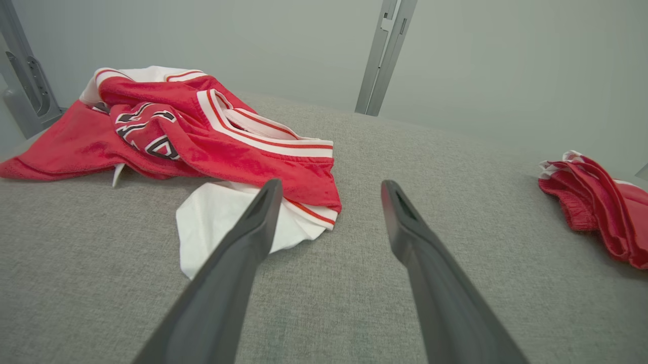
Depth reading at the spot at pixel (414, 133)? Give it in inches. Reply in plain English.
Approximately 15.7 inches.
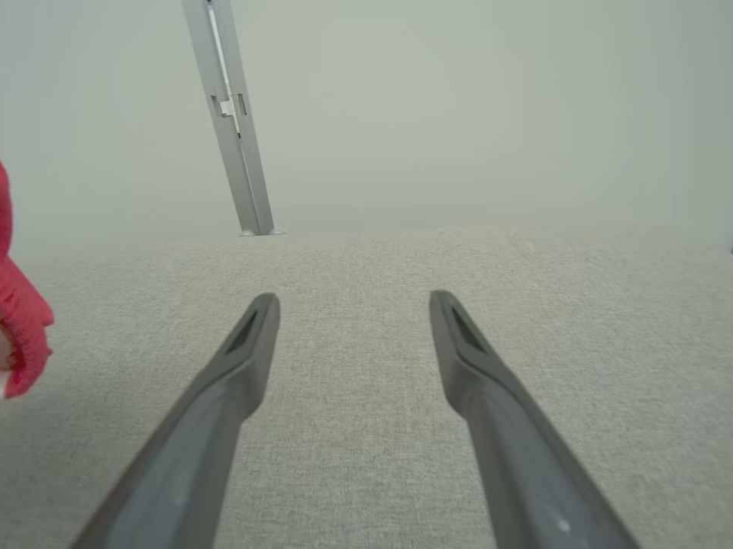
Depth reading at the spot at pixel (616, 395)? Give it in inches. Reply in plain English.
Approximately 9.3 inches.
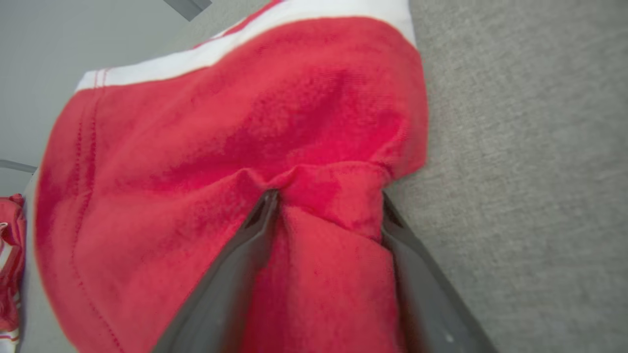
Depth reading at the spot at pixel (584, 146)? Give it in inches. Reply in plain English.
Approximately 2.7 inches.
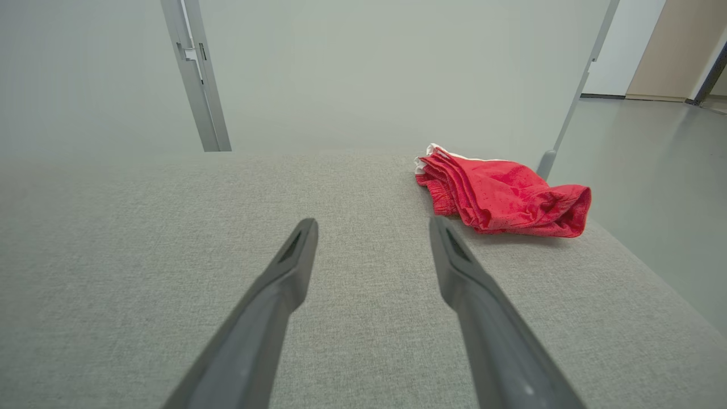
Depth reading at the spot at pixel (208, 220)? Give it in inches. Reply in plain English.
Approximately 11.3 inches.
